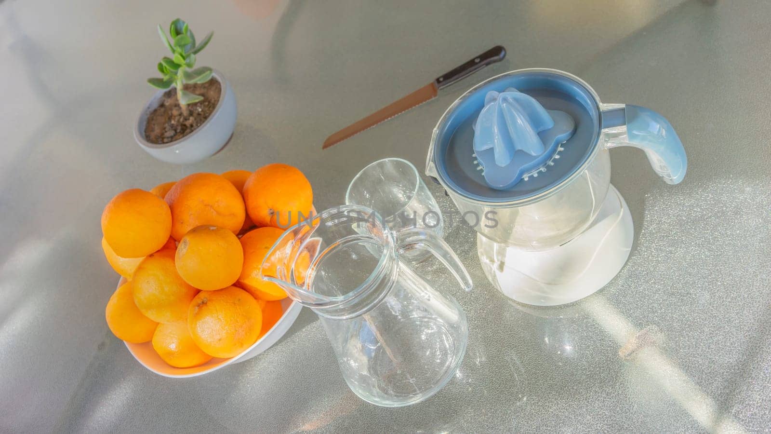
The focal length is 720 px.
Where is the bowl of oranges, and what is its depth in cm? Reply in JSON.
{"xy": [201, 267], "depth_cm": 68.7}
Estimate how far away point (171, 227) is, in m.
0.768
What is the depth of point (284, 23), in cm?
114.1
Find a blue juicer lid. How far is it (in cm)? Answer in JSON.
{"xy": [516, 137], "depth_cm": 59.1}
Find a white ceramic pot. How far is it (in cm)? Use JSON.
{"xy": [198, 137], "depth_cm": 92.5}
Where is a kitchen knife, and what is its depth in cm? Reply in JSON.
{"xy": [418, 95], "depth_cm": 92.4}
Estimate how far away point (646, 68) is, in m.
0.862
